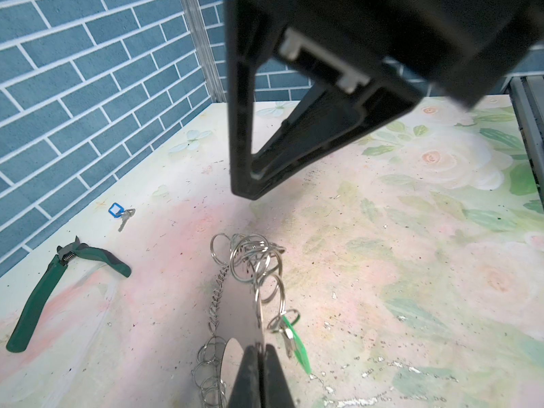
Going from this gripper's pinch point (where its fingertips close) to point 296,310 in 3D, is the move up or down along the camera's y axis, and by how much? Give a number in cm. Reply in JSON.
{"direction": "down", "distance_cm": 5.0}

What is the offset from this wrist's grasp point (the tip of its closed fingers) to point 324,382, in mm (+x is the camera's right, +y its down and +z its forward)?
(53, 88, 103)

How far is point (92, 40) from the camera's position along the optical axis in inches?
18.58

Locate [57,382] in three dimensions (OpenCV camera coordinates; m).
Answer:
(-0.238, 0.185, 0.225)

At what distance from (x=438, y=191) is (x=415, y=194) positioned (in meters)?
0.03

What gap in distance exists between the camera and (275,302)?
0.25m

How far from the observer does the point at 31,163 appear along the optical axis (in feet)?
1.33

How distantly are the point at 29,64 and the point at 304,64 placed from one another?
56.7 cm

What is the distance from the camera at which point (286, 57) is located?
2.85 inches

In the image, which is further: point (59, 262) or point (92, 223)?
point (92, 223)

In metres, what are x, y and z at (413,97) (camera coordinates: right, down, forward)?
(0.044, -0.031, 0.077)

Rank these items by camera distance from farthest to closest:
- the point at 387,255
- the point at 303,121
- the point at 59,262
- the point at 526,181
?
the point at 59,262 > the point at 526,181 > the point at 387,255 > the point at 303,121

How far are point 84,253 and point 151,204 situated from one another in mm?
130

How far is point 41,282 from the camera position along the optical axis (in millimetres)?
312

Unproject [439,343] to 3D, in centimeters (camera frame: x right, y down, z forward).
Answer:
(14.7, 11.5, 20.2)

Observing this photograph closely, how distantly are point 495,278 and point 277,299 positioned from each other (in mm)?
217

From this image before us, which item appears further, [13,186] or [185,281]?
[13,186]

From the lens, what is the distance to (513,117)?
410mm

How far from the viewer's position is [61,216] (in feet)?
1.49

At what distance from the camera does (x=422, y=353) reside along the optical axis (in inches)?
7.81

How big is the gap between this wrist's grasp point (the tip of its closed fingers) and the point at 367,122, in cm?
9.6

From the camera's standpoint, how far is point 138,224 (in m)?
0.39

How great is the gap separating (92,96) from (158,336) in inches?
19.45

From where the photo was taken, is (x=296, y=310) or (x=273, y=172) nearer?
(x=273, y=172)

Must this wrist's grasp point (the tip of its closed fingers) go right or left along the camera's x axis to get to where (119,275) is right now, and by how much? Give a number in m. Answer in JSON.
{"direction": "left", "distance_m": 0.219}

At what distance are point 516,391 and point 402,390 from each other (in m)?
0.08

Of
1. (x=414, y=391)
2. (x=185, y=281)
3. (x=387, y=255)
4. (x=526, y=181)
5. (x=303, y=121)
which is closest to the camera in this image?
(x=303, y=121)
